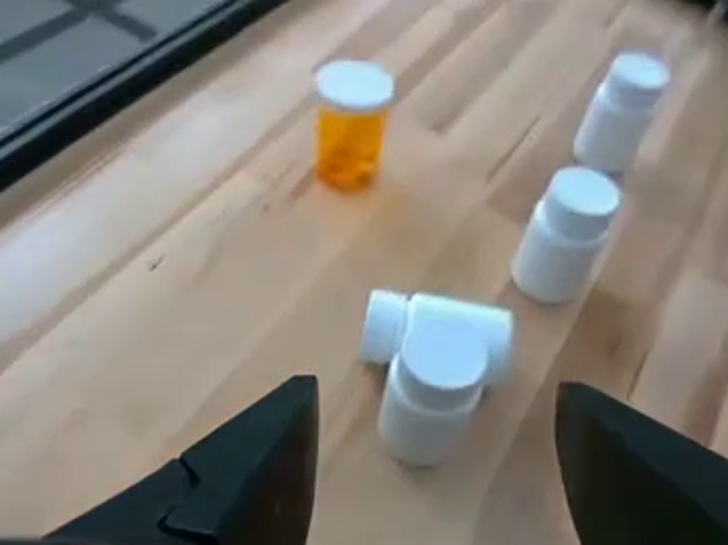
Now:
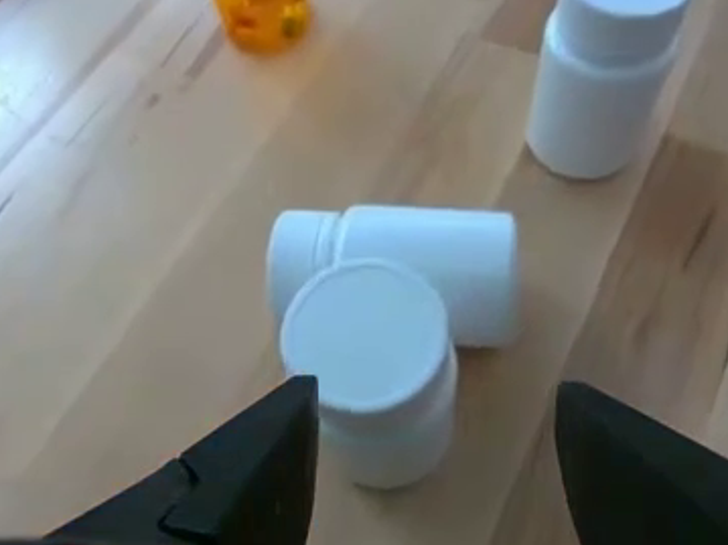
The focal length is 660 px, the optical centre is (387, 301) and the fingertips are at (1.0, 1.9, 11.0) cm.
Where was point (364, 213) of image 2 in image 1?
[425, 298]
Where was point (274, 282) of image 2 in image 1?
[369, 330]
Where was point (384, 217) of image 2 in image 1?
[440, 302]
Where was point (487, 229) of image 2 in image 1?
[499, 319]
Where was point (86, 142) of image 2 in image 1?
[218, 228]
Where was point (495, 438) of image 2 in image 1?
[486, 445]
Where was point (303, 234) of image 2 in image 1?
[391, 303]
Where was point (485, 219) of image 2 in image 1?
[497, 313]
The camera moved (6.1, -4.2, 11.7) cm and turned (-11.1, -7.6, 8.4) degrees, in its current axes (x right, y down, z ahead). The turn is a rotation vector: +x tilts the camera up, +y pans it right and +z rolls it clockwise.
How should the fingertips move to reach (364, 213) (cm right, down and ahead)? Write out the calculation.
Match in image 1: (425, 298)
Lens distortion: small
Corrected for the turn = (425, 298) rotated by (11.1, 7.6, -8.4) degrees = (505, 155)
Disparity in x = 505 - 364 = 141 px
Pixels from centre = 505 - 387 = 118 px
Depth = (focal length * move right - pixels from centre * move ahead) / disparity = (660 * 6.1 - 118 * 11.7) / 141 = (4026 - 1380.6) / 141 = 2645.4 / 141 = 18.8 cm
Right of the camera = (x - centre x) * depth / focal length = (364 - 387) * 18.8 / 660 = -0.7 cm
Down from the camera = (y - centre y) * depth / focal length = (213 - 301) * 18.8 / 660 = -2.5 cm
Offset = (right, down, depth) - fingertips = (-0.7, -2.5, 18.8) - (1.0, 1.9, 11.0) = (-1.7, -4.4, 7.8) cm
Would the fingertips close on that exact spot? no
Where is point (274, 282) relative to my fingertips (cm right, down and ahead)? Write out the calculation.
Match in image 1: (369, 330)
Lens distortion: small
Corrected for the turn = (369, 330) rotated by (11.1, 7.6, -8.4) degrees = (452, 197)
Disparity in x = 452 - 274 = 178 px
Pixels from centre = 452 - 387 = 65 px
Depth = (focal length * move right - pixels from centre * move ahead) / disparity = (660 * 6.1 - 65 * 11.7) / 178 = (4026 - 760.5) / 178 = 3265.5 / 178 = 18.3 cm
Right of the camera = (x - centre x) * depth / focal length = (274 - 387) * 18.3 / 660 = -3.1 cm
Down from the camera = (y - centre y) * depth / focal length = (282 - 301) * 18.3 / 660 = -0.5 cm
Offset = (right, down, depth) - fingertips = (-3.1, -0.5, 18.3) - (1.0, 1.9, 11.0) = (-4.1, -2.4, 7.3) cm
Would the fingertips close on that exact spot? no
